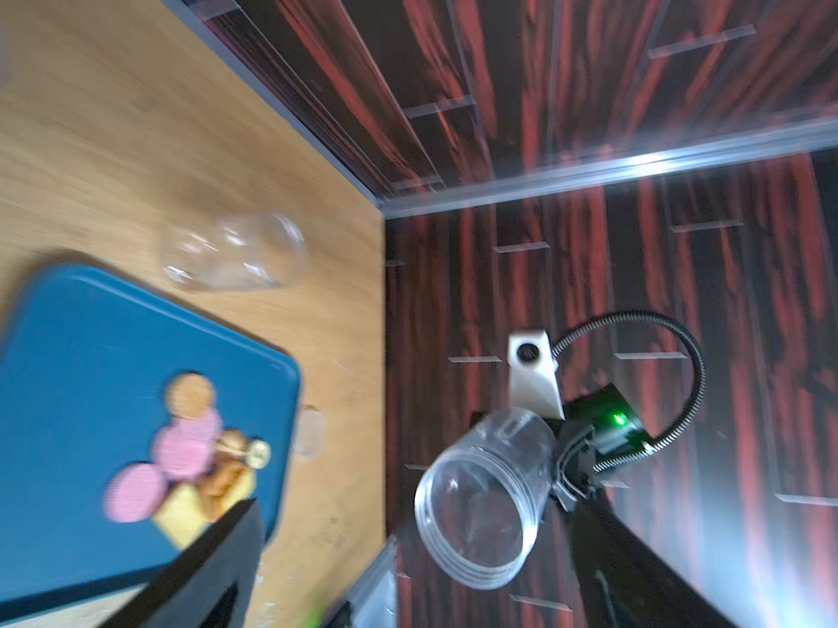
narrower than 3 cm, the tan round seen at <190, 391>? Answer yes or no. No
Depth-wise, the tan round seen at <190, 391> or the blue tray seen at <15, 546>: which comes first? The blue tray is closer to the camera.
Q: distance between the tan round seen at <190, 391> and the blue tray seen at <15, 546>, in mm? It's about 143 mm.
